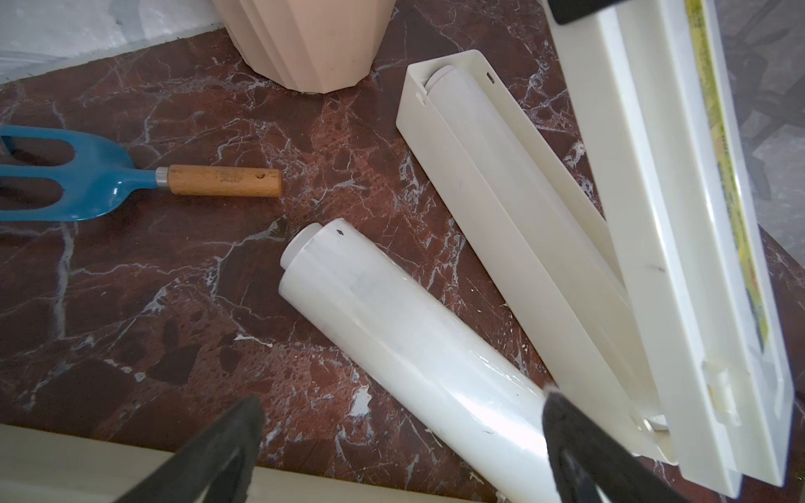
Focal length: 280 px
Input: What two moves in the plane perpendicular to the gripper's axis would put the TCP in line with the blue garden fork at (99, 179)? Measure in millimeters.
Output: left by 218 millimeters and up by 39 millimeters
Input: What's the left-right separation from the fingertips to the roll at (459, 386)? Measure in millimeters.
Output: right by 36 millimeters
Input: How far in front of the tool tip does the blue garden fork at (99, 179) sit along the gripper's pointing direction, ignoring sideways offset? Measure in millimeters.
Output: 141 millimeters
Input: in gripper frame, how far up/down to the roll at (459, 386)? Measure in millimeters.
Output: down by 62 millimeters
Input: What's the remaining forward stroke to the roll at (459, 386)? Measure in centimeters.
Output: 5.8 centimeters
